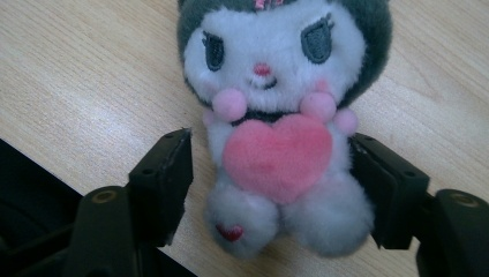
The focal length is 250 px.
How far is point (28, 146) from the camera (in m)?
0.12
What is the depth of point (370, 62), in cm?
7.3
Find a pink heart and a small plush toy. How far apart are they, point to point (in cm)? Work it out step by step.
Pink heart: pixel (276, 155), depth ≈ 6.8 cm
Small plush toy: pixel (283, 58), depth ≈ 6.9 cm
Offset across the image ≈ 2.7 cm
Depth offset = 6.9 - 6.8 = 0.1 cm
Total distance = √(offset across the image² + depth offset²) = √(2.7² + 0.1²) = 2.7 cm
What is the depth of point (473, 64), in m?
0.12
